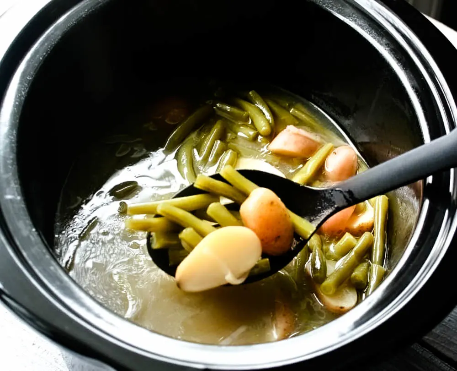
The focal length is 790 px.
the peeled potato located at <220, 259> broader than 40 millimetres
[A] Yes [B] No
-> B
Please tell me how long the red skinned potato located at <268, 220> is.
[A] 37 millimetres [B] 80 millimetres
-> A
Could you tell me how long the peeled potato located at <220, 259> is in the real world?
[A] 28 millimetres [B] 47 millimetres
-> B
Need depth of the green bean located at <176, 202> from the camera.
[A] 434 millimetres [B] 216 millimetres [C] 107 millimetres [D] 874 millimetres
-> A
